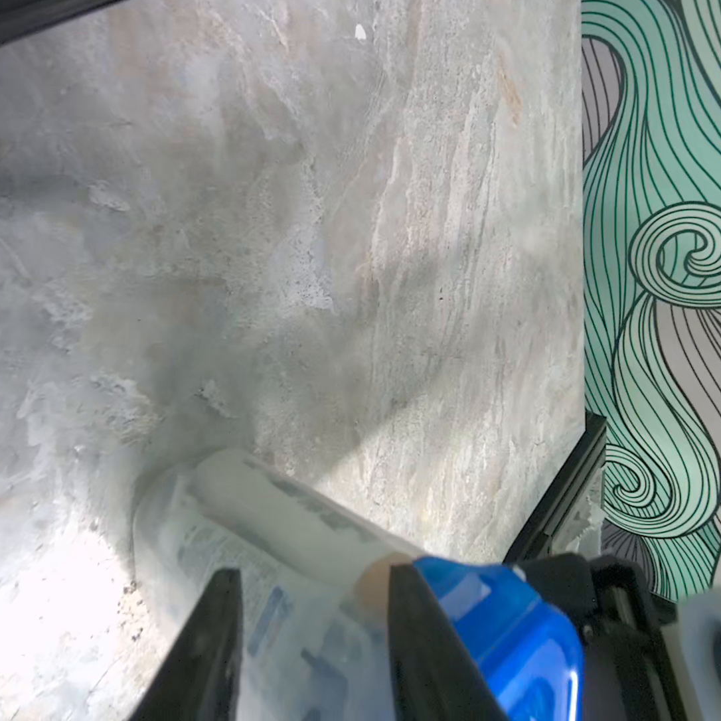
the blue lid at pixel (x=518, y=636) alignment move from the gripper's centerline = Right: 51 millimeters, down: 25 millimeters
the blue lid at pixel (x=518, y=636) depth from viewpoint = 110 millimeters
